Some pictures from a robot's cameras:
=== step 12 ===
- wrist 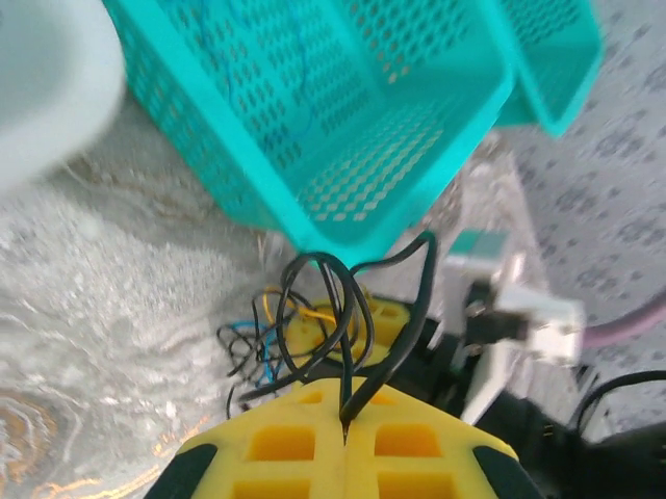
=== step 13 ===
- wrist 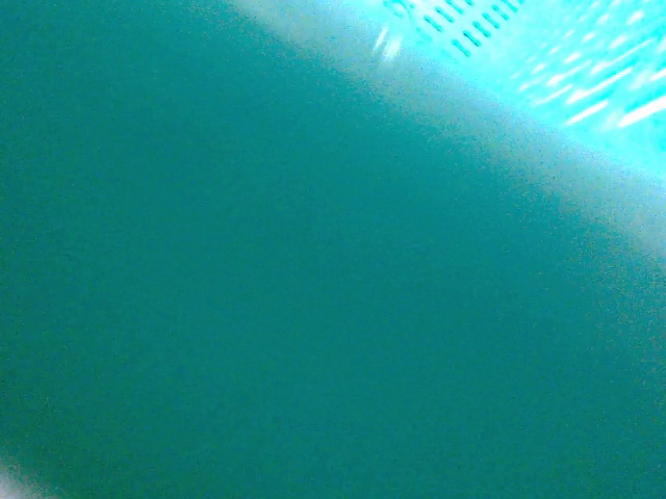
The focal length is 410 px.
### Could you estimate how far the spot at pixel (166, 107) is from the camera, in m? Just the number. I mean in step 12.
0.200

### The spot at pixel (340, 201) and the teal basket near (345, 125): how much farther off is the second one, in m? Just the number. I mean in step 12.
0.096

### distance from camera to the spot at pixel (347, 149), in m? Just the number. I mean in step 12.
0.310

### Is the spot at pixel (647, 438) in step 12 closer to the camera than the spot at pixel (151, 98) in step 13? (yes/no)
No.

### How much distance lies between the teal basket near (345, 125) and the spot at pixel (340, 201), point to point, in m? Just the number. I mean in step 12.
0.121

